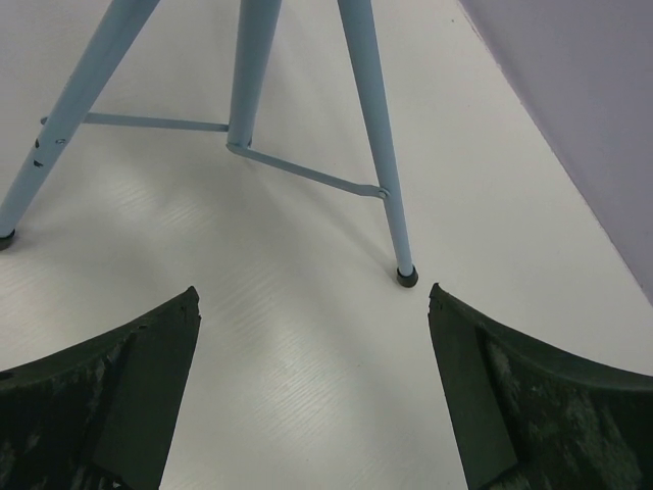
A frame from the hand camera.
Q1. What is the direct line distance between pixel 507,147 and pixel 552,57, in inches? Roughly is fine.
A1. around 4 in

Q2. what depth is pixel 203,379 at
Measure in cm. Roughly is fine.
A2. around 33 cm

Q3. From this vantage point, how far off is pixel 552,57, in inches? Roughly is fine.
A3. around 17 in

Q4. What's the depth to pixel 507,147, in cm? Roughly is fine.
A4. around 46 cm

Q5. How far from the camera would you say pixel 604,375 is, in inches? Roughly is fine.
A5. around 3 in

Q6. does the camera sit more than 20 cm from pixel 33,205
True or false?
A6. true

